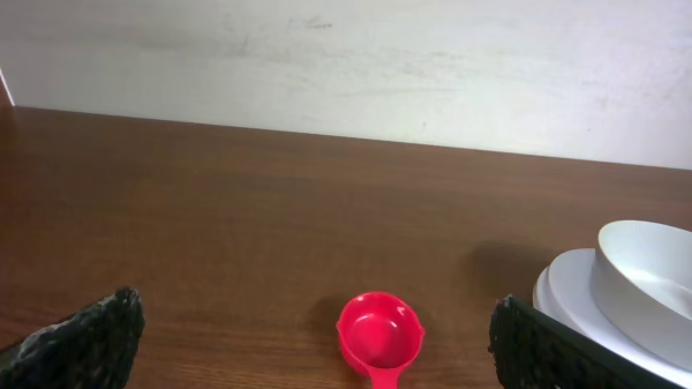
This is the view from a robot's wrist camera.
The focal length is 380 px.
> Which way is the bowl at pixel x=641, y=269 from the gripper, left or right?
right
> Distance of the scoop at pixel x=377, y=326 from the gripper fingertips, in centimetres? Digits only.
21.8
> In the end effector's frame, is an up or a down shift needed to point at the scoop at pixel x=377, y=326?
down
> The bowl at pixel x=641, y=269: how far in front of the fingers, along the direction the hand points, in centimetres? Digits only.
17.6
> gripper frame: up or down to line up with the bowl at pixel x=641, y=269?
down
